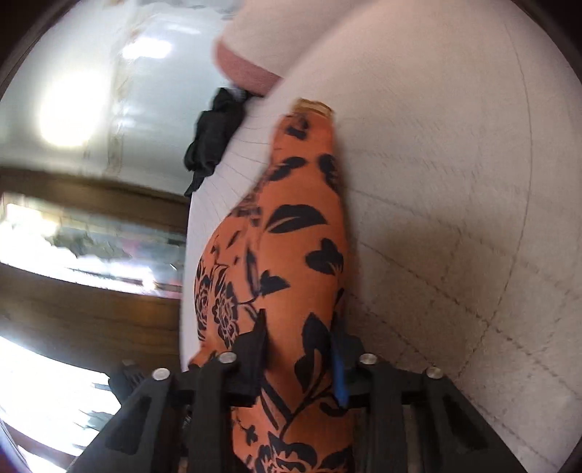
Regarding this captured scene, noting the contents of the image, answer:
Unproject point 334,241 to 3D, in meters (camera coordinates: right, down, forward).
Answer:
(0.021, -0.008, 0.117)

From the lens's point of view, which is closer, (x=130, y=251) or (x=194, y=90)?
(x=194, y=90)

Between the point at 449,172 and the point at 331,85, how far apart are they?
0.20 m

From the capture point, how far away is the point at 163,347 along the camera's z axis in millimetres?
871

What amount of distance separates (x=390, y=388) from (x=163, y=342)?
1113 mm

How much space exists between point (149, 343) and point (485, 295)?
1.16m

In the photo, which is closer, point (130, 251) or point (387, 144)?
point (387, 144)

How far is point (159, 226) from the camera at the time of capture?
1.04 m

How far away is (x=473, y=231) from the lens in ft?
0.29

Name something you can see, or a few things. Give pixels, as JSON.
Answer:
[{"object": "wood-framed glass door", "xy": [73, 255]}]

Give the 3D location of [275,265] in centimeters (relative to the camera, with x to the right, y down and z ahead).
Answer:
(-1.0, 0.4, 10.8)

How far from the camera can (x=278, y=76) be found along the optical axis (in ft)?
1.34

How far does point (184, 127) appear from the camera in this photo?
0.85m

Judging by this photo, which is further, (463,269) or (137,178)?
(137,178)

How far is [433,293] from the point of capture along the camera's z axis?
102mm

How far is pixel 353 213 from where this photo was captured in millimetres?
161

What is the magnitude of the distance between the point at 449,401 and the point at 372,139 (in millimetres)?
179

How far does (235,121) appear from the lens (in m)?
0.48
